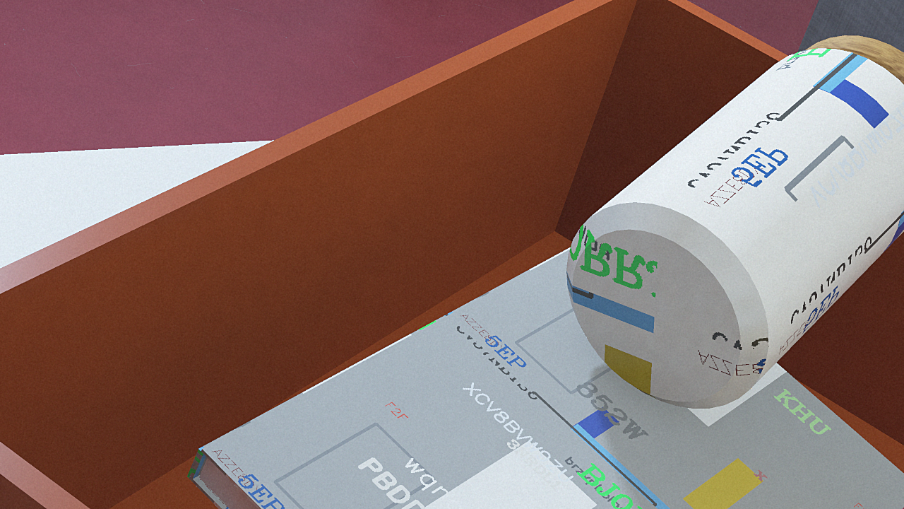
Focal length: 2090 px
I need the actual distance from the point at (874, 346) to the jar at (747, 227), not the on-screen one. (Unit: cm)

20.5

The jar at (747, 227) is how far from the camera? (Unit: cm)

61.3

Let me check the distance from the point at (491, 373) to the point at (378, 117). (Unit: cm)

9.5

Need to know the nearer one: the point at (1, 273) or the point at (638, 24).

point at (1, 273)

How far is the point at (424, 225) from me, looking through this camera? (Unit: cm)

74.9

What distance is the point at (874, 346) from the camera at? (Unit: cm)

79.9

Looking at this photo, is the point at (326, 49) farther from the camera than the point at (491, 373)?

yes

